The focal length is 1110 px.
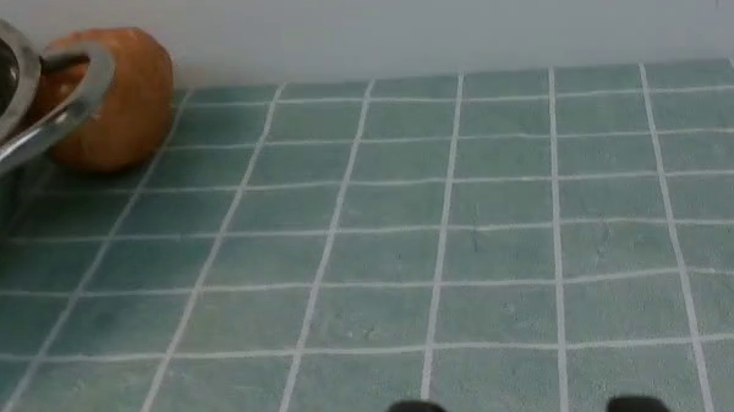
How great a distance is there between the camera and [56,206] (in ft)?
1.655

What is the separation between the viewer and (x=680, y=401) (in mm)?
346

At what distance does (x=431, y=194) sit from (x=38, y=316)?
162mm

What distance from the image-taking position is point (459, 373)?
374 millimetres

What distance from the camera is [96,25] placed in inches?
23.09

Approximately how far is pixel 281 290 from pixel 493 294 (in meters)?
0.081

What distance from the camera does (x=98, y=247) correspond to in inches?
18.57

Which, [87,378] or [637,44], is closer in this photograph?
[87,378]

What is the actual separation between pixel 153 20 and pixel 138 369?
238mm

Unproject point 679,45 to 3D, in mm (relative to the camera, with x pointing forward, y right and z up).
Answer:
(547, 158, 81)

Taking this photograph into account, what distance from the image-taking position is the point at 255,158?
1.717 ft

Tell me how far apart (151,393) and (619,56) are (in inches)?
11.72

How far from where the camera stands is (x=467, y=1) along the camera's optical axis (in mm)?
548

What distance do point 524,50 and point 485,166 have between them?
0.319 ft

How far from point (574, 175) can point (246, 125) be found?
0.169m

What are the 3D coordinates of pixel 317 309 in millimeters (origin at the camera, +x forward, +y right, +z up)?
(415, -18, -39)

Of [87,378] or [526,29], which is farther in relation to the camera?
[526,29]

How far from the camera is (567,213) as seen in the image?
1.481 ft

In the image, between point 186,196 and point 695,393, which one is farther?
point 186,196

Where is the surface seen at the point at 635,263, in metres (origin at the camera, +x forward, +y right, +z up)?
(0.414, 0.102, -0.022)

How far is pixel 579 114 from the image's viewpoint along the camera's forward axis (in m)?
0.523
